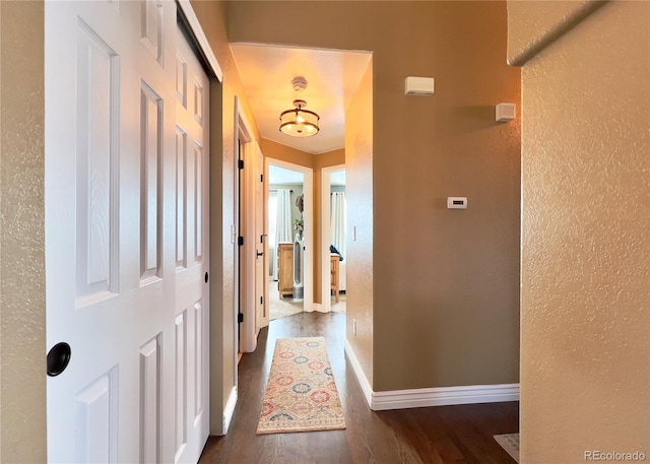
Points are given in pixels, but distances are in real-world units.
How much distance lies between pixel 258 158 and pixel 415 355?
237 centimetres

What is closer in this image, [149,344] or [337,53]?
[149,344]

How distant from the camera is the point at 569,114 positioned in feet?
1.93

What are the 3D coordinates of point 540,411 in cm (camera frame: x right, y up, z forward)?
(49, -41, 66)

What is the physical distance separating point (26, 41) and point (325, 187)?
3688mm

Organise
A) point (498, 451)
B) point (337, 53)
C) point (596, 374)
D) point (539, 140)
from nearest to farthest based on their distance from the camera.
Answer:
point (596, 374)
point (539, 140)
point (498, 451)
point (337, 53)

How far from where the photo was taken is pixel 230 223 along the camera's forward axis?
6.00ft

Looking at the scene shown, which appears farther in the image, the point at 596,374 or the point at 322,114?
the point at 322,114

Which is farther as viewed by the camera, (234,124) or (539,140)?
(234,124)

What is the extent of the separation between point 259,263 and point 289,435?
6.17ft

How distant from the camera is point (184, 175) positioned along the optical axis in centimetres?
127

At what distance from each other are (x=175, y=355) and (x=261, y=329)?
2.41 meters

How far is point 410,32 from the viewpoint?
1.95 m

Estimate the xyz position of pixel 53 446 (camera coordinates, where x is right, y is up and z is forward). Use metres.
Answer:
(-0.49, -0.39, 0.52)

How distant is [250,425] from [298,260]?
350 cm

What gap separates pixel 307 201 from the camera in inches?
163

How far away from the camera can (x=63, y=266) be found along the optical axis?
548mm

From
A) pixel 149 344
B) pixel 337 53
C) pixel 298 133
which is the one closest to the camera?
pixel 149 344

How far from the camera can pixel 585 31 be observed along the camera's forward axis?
1.80ft

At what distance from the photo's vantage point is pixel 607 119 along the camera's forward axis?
51 centimetres

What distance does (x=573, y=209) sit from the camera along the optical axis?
0.57 meters

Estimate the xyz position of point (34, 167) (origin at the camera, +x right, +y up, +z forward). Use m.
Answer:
(-0.48, 0.11, 0.48)

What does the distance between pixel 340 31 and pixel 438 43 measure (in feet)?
2.20
